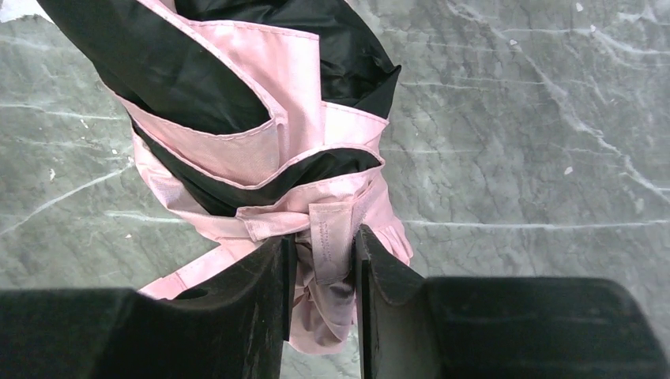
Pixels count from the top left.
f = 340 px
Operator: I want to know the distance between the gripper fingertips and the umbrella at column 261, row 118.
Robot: Looks like 0.069 metres.
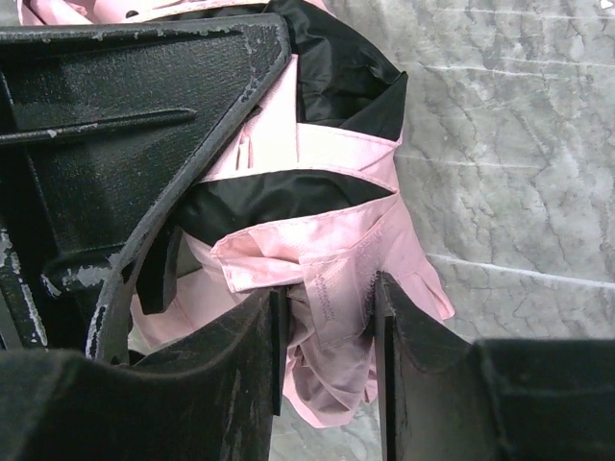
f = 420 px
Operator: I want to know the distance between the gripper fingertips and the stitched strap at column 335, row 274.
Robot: Looks like 0.024 metres.
